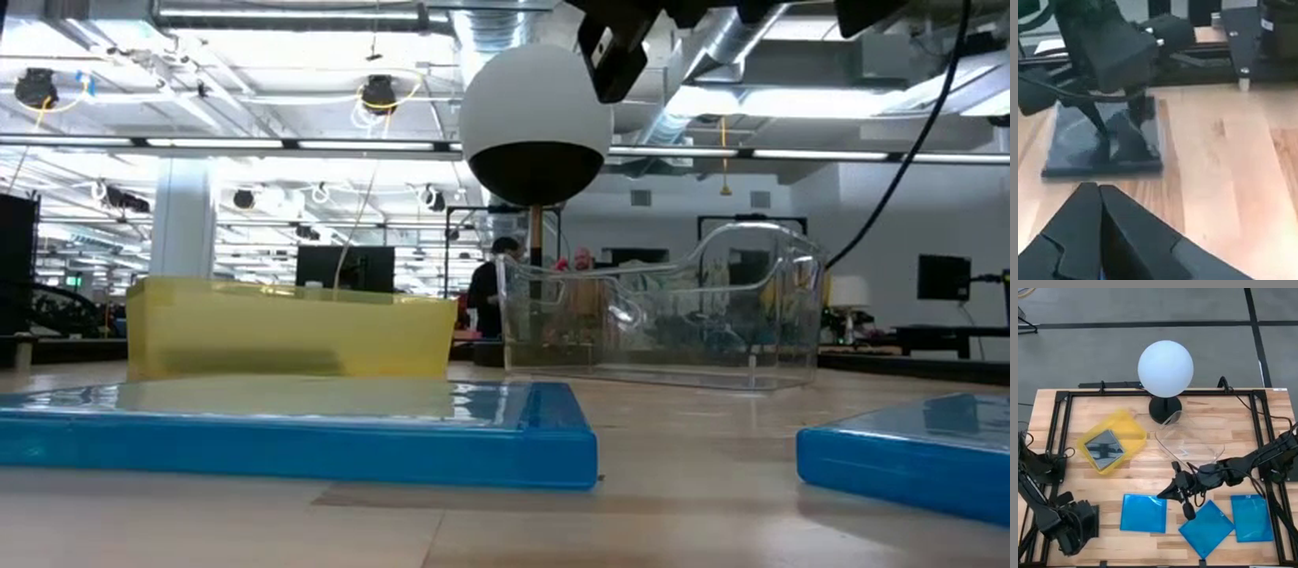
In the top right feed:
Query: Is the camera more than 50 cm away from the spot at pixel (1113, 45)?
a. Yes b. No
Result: b.
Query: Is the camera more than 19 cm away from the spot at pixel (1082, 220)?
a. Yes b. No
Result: b.
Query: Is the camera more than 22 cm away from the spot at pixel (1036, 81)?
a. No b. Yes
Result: b.
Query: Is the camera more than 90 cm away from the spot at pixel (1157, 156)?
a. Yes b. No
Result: b.
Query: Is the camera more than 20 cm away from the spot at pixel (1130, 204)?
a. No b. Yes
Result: a.
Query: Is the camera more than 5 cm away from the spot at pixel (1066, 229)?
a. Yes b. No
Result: a.
